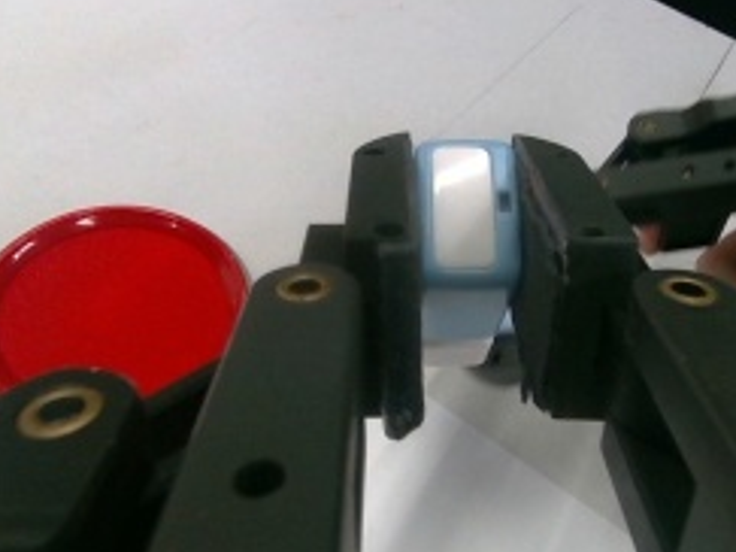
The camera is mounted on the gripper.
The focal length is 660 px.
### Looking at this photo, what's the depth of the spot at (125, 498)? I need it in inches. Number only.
2.5

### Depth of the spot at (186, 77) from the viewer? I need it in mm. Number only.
282

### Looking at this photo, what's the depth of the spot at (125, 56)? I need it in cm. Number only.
28.1

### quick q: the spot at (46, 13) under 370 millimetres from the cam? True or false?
True.

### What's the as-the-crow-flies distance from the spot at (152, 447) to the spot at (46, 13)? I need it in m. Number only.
0.277

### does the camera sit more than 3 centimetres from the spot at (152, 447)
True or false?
True.

